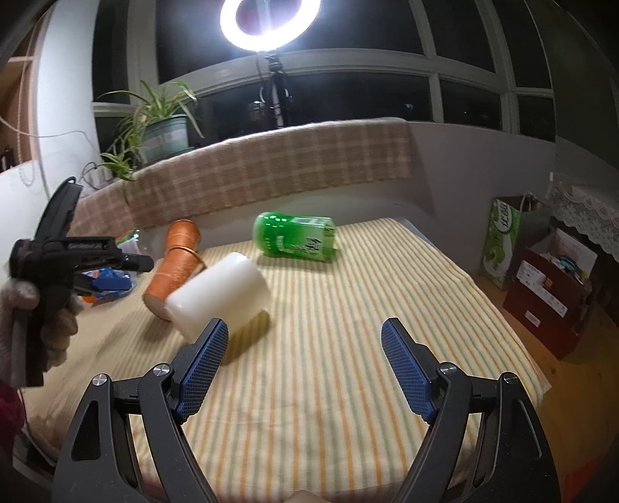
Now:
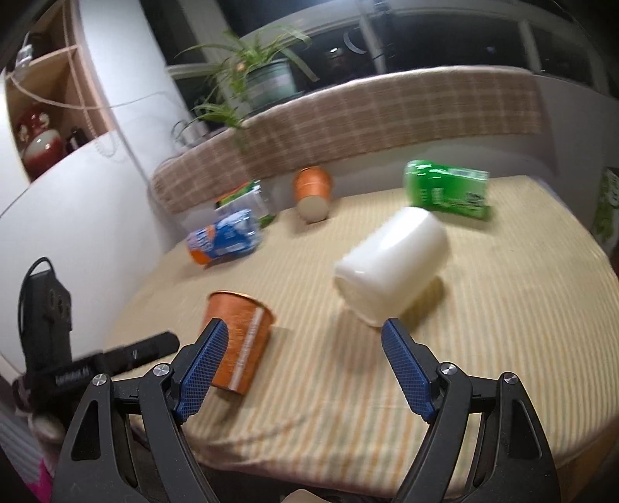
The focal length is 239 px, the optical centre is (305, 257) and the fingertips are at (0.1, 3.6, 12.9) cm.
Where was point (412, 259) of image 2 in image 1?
[222, 295]
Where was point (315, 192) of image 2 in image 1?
[180, 243]
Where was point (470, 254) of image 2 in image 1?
[303, 293]
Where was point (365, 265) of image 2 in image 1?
[183, 300]
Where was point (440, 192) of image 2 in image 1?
[282, 240]
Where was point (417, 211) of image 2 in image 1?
[236, 256]
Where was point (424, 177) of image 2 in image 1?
[269, 227]
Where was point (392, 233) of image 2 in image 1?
[210, 274]
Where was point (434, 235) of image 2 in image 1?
[247, 274]
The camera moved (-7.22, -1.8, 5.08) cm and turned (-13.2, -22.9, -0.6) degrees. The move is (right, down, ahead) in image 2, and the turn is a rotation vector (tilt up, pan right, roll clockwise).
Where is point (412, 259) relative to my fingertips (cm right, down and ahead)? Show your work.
In image 1: (222, 295)
Lens distortion: too large to triangulate
Depth by eye ≈ 17.3 cm
Right of the camera ≈ 8.4 cm
Down from the camera ≈ 0.2 cm
From the fingertips = (right, down, depth) - fingertips = (8.4, 0.2, 17.3) - (0.1, 3.6, 12.9) = (8.3, -3.4, 4.4) cm
Between the fingers? no
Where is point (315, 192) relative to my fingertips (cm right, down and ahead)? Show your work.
In image 1: (180, 243)
Lens distortion: too large to triangulate
Depth by eye ≈ 35.5 cm
Right of the camera ≈ 1.6 cm
Down from the camera ≈ -9.9 cm
From the fingertips = (right, down, depth) - fingertips = (1.6, -9.9, 35.5) - (0.1, 3.6, 12.9) = (1.5, -13.5, 22.6) cm
Between the fingers? no
